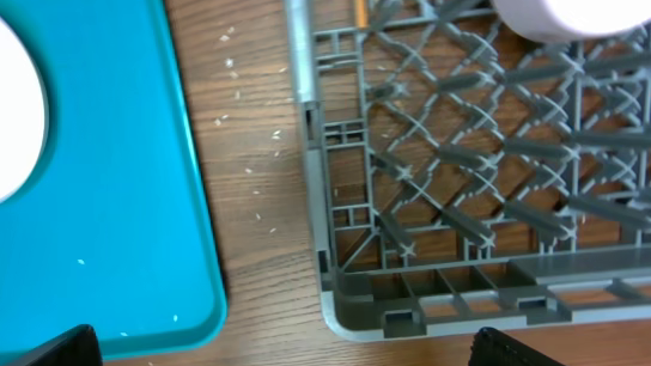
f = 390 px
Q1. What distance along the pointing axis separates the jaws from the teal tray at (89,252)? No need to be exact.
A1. Approximately 25 cm.

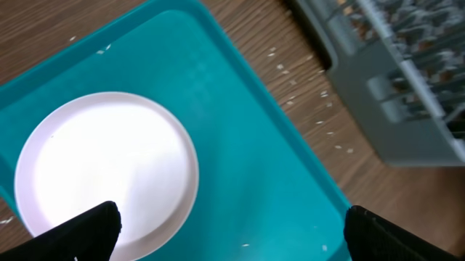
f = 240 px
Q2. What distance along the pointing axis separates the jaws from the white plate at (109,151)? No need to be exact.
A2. Approximately 16 cm.

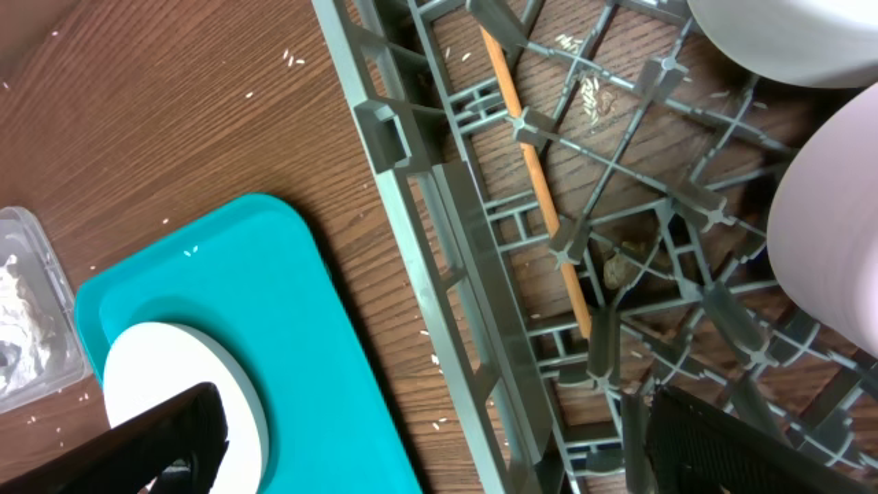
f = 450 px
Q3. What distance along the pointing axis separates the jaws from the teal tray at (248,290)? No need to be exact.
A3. Approximately 24 cm.

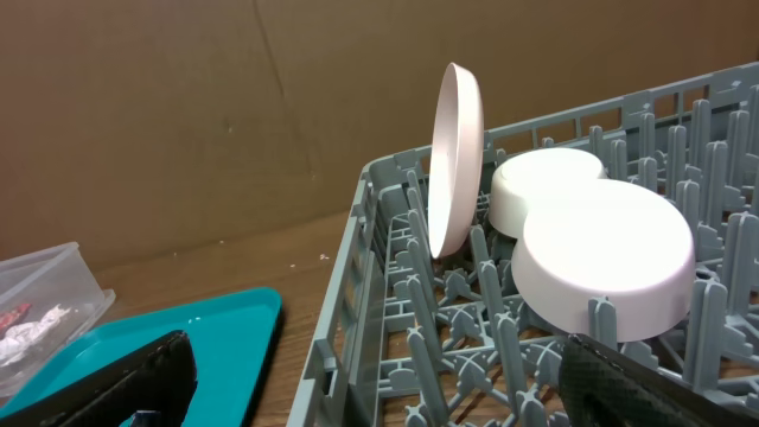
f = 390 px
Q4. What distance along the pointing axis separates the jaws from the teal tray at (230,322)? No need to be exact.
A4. Approximately 29 cm.

